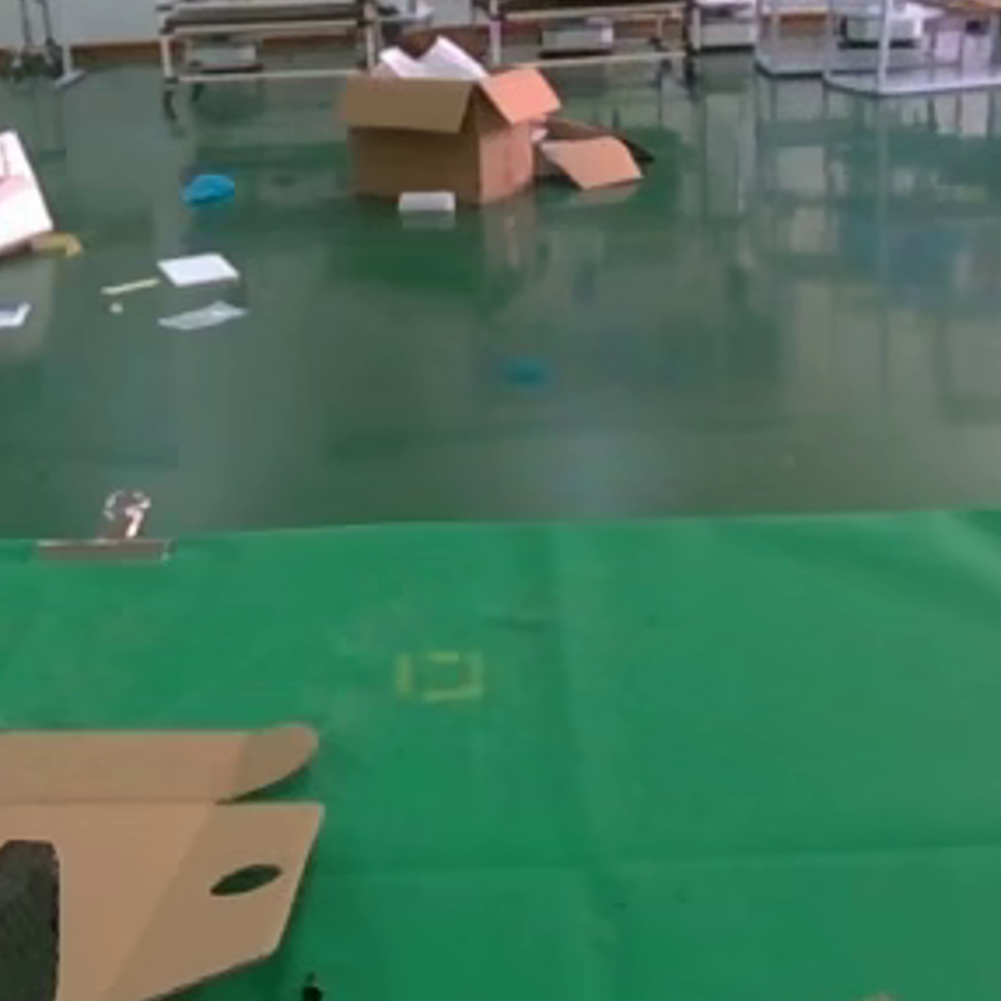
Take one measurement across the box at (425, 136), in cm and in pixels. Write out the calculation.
True size ≈ 58.6 cm
Endpoints: (352, 138), (530, 134)
Size in the image = √((530 - 352)² + (138 - 134)²) = 178 px
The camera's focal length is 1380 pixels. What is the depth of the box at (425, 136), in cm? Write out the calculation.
Depth = focal length · true size / size in the image = 1380 · 58.6 / 178 = 454.3 cm
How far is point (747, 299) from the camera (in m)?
3.90
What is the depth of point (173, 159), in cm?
542.9
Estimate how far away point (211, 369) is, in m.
3.47
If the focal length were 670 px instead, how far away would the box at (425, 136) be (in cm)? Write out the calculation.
Depth = focal length · true size / size in the image = 670 · 58.6 / 178 = 220.6 cm
